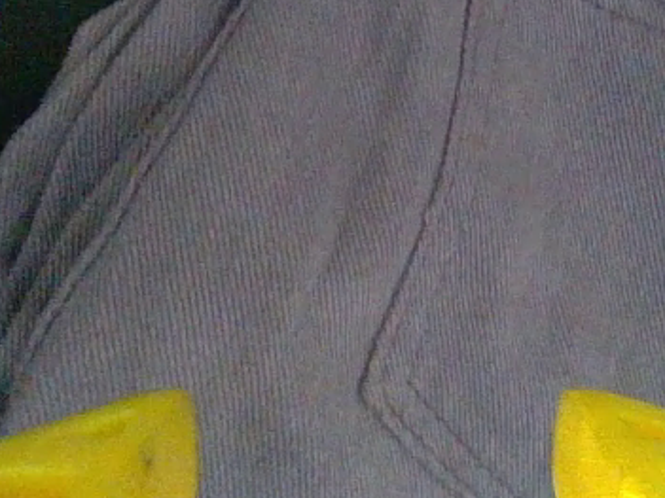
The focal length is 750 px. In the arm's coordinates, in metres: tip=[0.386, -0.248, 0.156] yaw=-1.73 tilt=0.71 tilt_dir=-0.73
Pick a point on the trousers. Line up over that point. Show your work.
Trousers: pixel (533, 112)
Where the gripper would land: (258, 371)
Offset right in the picture ≈ 0.059 m
Offset up in the picture ≈ 0.052 m
Picture right, in the arm's axes = (cos(yaw), sin(yaw)) = (cos(-1.73), sin(-1.73)) = (-0.159, -0.987)
Picture up, in the arm's axes = (-sin(yaw), cos(yaw)) = (0.987, -0.159)
Move = offset right × picture right + offset up × picture up = 0.059 × (-0.159, -0.987) + 0.052 × (0.987, -0.159) = (0.042, -0.067) m
Goal = tip + move = (0.386, -0.248) + (0.042, -0.067) = (0.428, -0.315) m
Length of the move = √(0.042² + (-0.067)²) = 0.079 m
Lined up before the move (within 0.02 m)? 0.079 ≥ 0.02, so no
